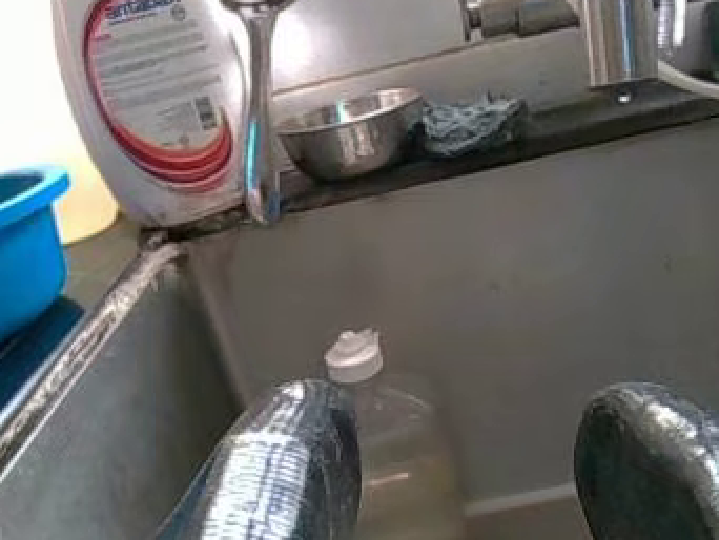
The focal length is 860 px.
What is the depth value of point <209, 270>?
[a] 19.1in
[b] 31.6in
a

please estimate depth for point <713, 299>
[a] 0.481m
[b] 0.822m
a

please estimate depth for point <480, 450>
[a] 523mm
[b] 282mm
a

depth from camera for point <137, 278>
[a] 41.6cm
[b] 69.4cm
a

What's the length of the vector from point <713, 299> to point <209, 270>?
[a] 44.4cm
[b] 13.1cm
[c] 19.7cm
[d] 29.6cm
d

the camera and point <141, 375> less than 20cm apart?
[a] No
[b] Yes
a

